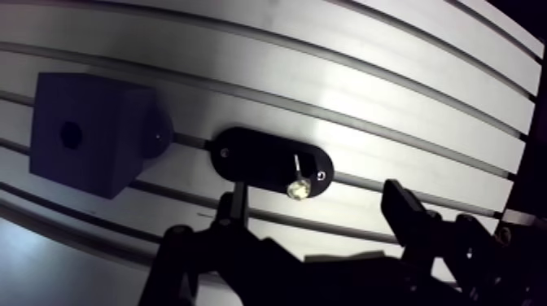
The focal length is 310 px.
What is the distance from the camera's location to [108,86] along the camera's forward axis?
183mm

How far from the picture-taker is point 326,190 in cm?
26.1

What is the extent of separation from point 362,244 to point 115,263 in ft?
0.79

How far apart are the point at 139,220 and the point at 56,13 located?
21.3cm

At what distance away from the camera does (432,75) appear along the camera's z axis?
0.831 feet

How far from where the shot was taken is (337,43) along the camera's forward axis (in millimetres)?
244

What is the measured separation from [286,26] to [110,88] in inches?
5.72

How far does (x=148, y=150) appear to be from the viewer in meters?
0.24

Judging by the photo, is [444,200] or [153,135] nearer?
[153,135]

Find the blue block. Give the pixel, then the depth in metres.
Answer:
(89, 133), 0.181 metres

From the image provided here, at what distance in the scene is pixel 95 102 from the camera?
0.582 ft

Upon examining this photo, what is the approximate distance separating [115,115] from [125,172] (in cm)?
4.8

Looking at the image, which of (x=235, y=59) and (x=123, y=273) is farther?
(x=123, y=273)

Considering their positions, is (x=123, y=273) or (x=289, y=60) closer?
(x=289, y=60)

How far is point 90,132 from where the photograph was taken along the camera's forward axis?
181mm

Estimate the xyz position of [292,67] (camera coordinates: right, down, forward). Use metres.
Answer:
(0.025, -0.072, 0.247)

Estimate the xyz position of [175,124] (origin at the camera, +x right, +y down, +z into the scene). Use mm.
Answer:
(-72, -27, 253)

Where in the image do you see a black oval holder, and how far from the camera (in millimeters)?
(244,155), 250 millimeters

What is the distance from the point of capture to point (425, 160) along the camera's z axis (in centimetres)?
27.2
